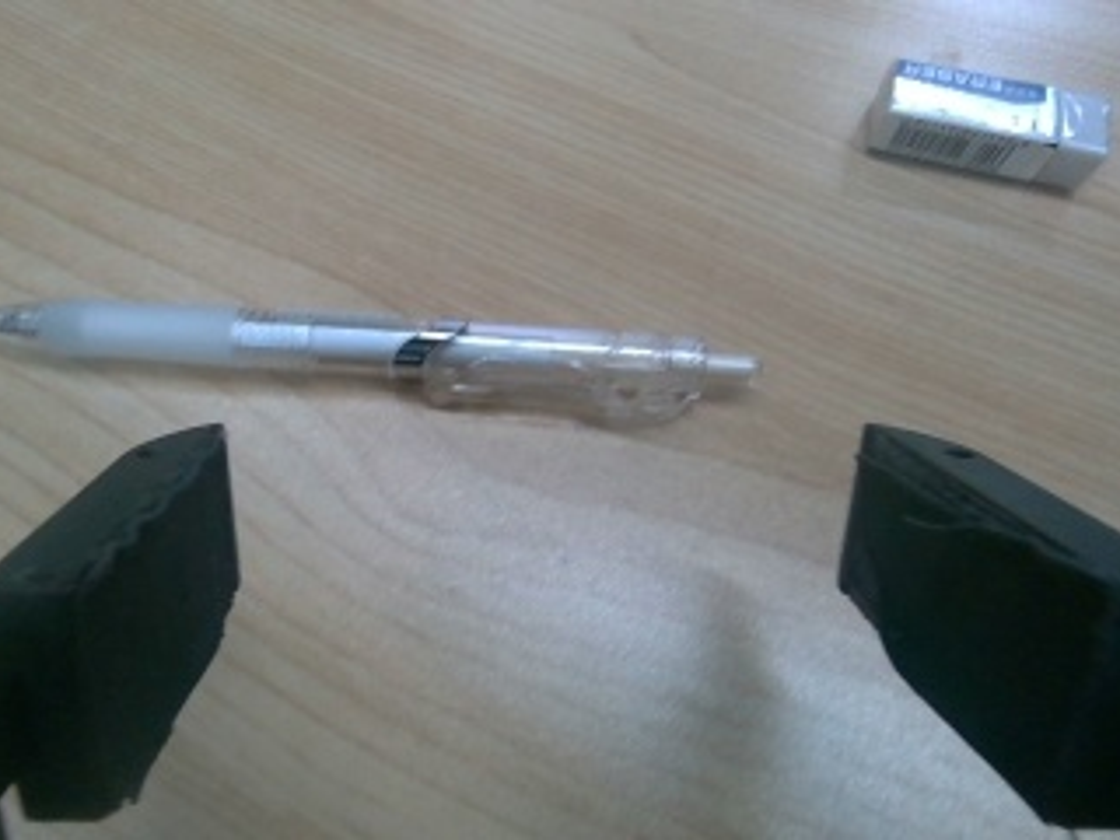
Give your best guess for how wide the small eraser is. Use cm. Answer in JSON. Answer: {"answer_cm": 1.9}
